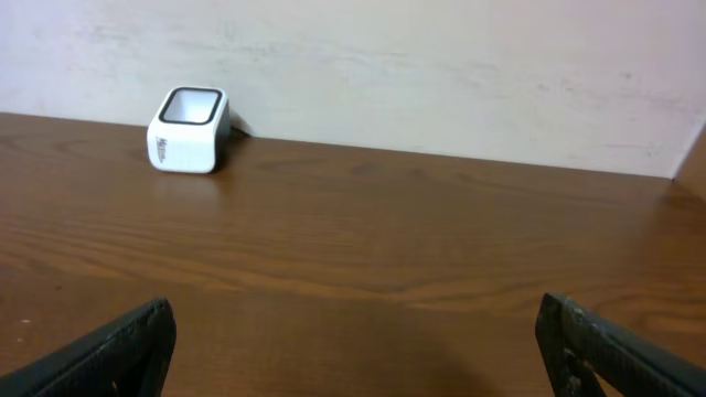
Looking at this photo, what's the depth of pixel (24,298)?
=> It's about 11.4 in away.
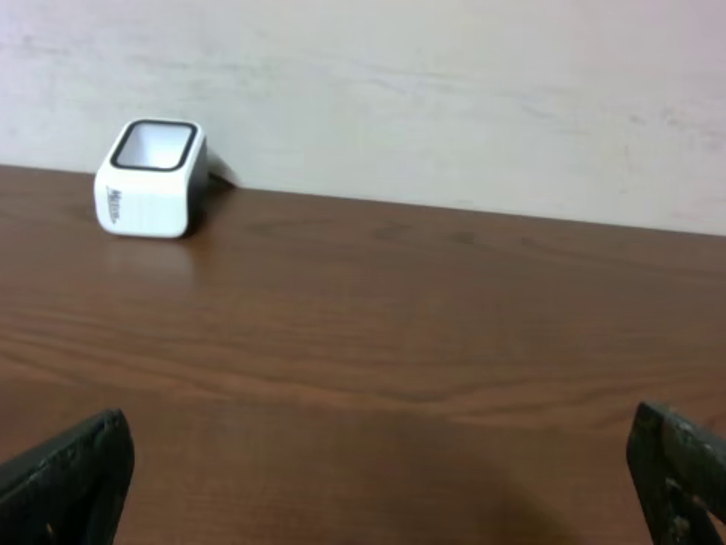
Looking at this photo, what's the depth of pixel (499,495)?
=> It's about 10.7 in away.
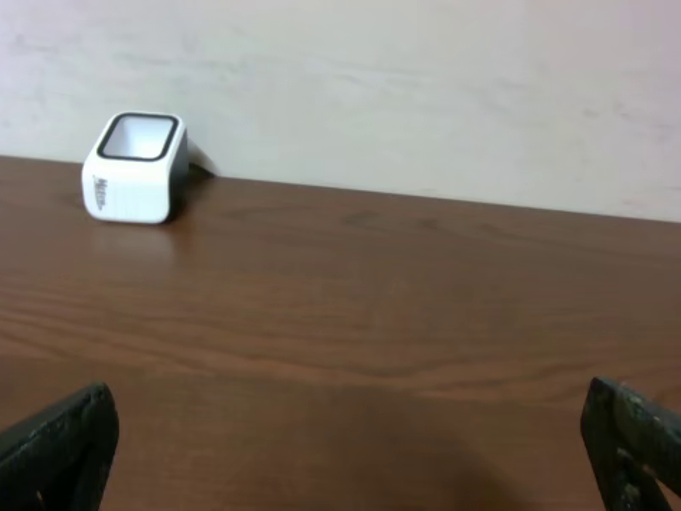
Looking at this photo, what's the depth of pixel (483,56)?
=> It's about 20.2 in away.
